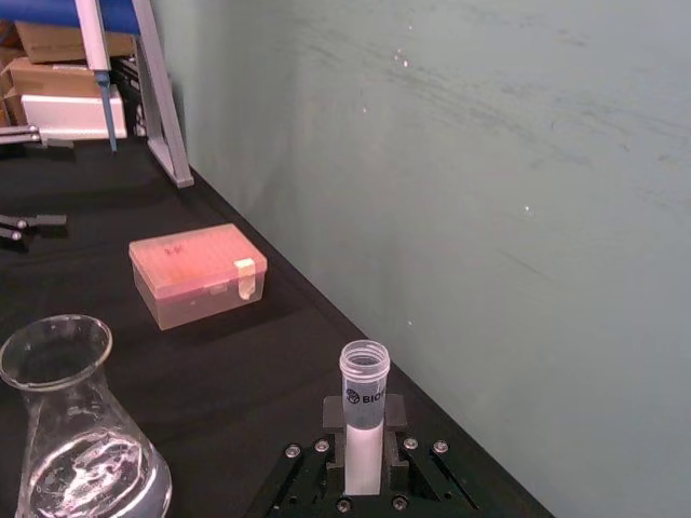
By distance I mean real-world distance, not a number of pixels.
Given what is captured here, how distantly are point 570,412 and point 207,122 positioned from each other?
1.28m

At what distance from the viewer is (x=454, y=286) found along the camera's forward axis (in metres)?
0.79

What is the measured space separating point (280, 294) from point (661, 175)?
18.63 inches

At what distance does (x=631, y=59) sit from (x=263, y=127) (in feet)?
2.80

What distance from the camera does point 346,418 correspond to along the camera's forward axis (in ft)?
0.49

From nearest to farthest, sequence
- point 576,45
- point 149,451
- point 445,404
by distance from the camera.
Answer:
point 149,451
point 576,45
point 445,404

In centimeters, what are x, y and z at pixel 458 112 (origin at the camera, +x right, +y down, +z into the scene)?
(18.5, -23.9, 68.8)

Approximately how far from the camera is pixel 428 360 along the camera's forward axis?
0.90m

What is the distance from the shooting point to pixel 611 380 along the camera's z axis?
2.019 feet

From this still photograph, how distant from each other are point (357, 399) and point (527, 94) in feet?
1.94

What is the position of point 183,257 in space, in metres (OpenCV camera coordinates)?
(-0.159, -0.002, 0.418)

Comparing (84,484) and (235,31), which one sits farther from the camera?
(235,31)

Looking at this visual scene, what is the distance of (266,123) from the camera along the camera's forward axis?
1120 millimetres

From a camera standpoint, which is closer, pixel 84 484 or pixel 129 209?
pixel 84 484

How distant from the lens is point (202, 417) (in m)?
0.34

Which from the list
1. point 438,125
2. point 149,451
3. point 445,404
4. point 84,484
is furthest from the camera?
point 445,404

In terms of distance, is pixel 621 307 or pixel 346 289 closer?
pixel 621 307

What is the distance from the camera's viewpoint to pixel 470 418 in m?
0.85

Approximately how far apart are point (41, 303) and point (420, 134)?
612 mm

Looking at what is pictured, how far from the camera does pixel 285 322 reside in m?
0.45

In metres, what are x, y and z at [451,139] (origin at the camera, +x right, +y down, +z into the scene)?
(0.180, -0.201, 0.710)

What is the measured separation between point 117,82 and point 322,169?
1.01 metres

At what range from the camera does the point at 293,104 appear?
1.01m
